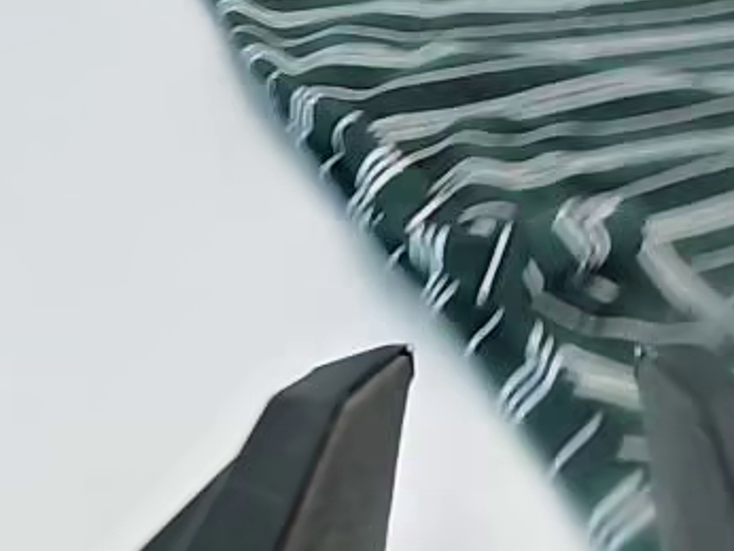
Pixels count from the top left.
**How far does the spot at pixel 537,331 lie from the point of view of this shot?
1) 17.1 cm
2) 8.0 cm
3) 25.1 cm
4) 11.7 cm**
1

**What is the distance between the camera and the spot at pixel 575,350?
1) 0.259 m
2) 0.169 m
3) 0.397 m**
2

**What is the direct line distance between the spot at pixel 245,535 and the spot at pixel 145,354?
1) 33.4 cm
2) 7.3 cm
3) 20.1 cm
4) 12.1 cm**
4

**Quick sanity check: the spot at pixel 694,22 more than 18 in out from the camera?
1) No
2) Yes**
1

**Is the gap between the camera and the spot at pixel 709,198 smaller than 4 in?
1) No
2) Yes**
1

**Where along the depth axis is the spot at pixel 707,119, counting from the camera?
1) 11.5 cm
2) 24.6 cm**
2

